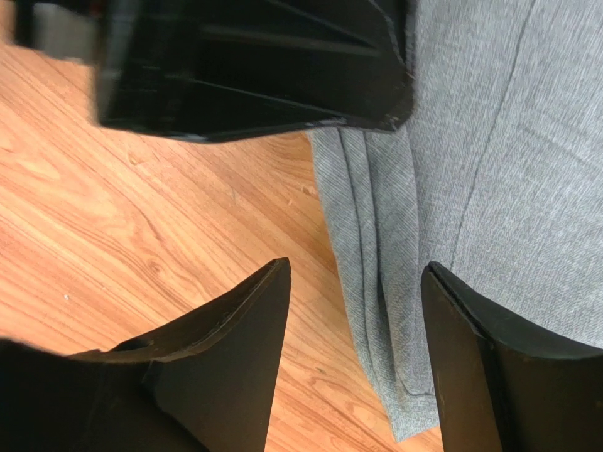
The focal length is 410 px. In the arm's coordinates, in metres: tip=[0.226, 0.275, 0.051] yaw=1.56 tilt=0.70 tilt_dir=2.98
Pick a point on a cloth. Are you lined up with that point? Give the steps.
Cloth: at (563, 179)
Where the gripper would land, going straight down: (347, 253)
Gap right in the image ≈ 0.103 m
Gap up in the image ≈ 0.029 m
Image right, in the arm's axes = (cos(yaw), sin(yaw)) = (cos(1.56), sin(1.56)) = (0.011, 1.000)
Image up, in the arm's axes = (-sin(yaw), cos(yaw)) = (-1.000, 0.011)
Move = gap right × image right + gap up × image up = 0.103 × (0.011, 1.000) + 0.029 × (-1.000, 0.011) = (-0.028, 0.103) m
Target = tip + move = (0.226, 0.275) + (-0.028, 0.103) = (0.198, 0.378) m
Length of the move = √((-0.028)² + 0.103²) = 0.107 m
Lined up (within 0.02 m)? 0.107 ≥ 0.02, so no
